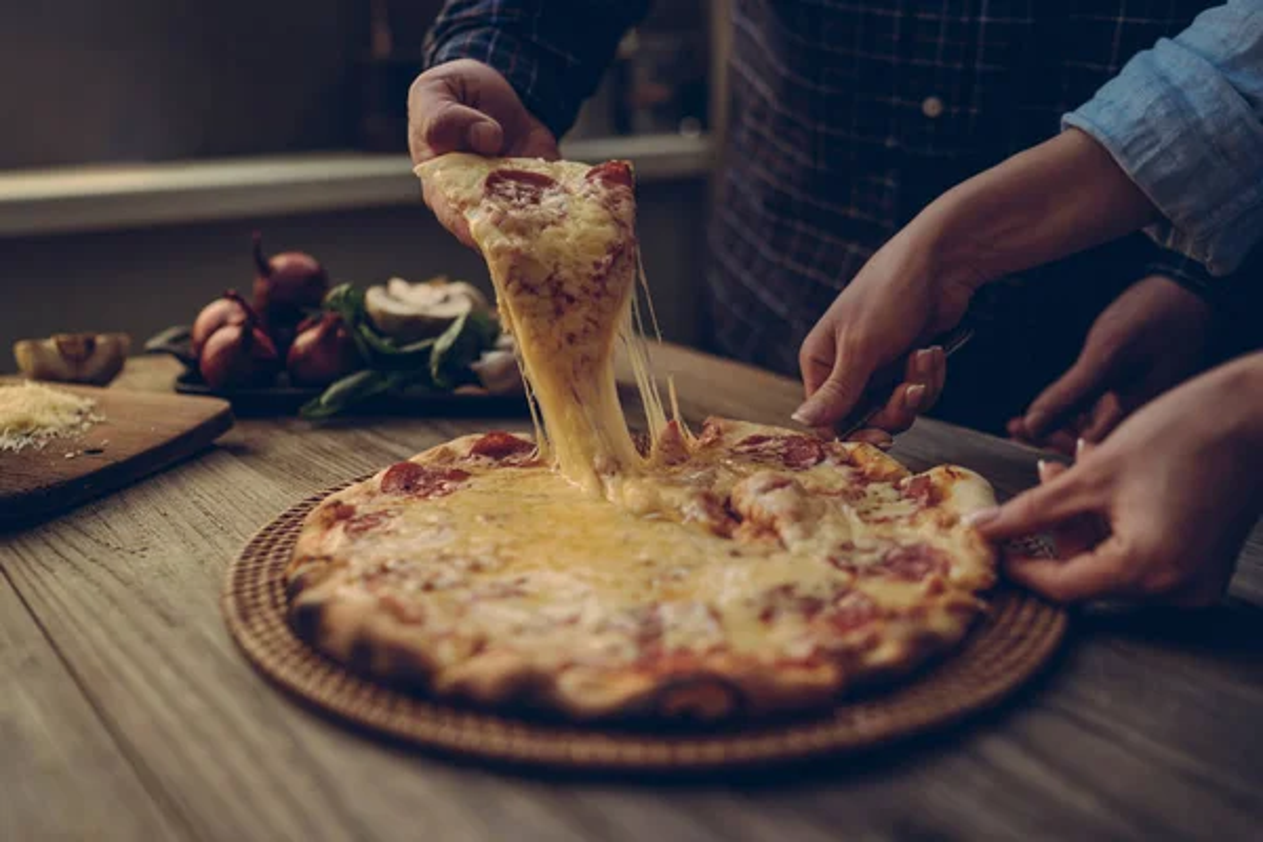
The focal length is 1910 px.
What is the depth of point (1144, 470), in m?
0.847
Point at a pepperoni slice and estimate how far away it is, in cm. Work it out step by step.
Pixel: (901, 565)
Edge pixels: (832, 565), (946, 560)
Apparent span = sqrt((946 - 832)^2 + (565 - 560)^2) = 114 px
Actual span: about 5.4 cm
Distance = focal length * actual span / apparent span = 1910 * 5.4 / 114 = 90.5 cm
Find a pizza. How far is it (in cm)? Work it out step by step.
Pixel: (628, 514)
Edge pixels: (331, 495), (963, 628)
Apparent span = sqrt((963 - 331)^2 + (628 - 495)^2) = 646 px
Actual span: about 31.3 cm
Distance = focal length * actual span / apparent span = 1910 * 31.3 / 646 = 92.5 cm
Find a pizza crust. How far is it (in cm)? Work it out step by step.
Pixel: (678, 668)
Edge pixels: (293, 611), (988, 586)
Apparent span = sqrt((988 - 293)^2 + (611 - 586)^2) = 695 px
Actual span: about 30.0 cm
Distance = focal length * actual span / apparent span = 1910 * 30.0 / 695 = 82.4 cm
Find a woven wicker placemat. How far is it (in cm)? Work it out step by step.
Pixel: (628, 750)
Edge pixels: (243, 649), (1032, 674)
Apparent span = sqrt((1032 - 243)^2 + (674 - 649)^2) = 789 px
Actual span: about 33.3 cm
Distance = focal length * actual span / apparent span = 1910 * 33.3 / 789 = 80.6 cm
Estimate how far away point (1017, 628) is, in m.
0.872
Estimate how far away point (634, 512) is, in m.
0.976
